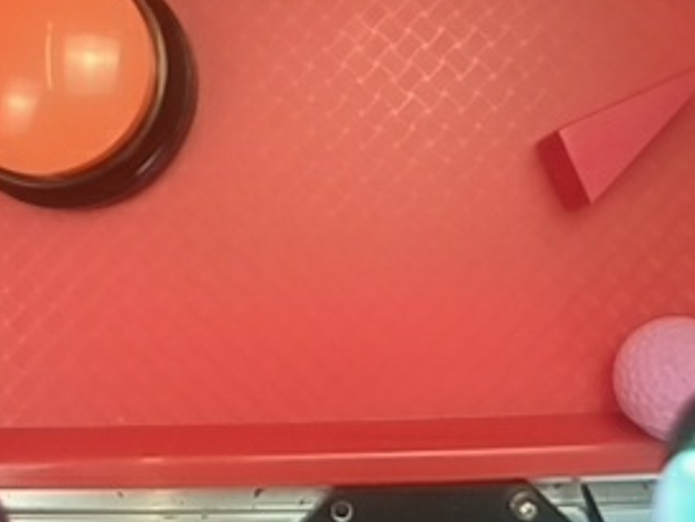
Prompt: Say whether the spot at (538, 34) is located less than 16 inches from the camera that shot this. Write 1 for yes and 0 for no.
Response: 1

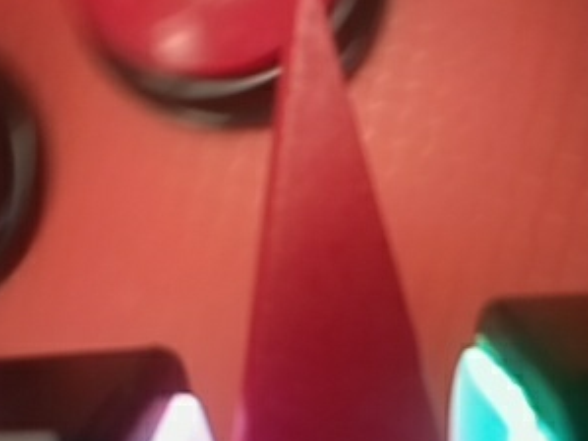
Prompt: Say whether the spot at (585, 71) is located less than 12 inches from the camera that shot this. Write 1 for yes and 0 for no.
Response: 1

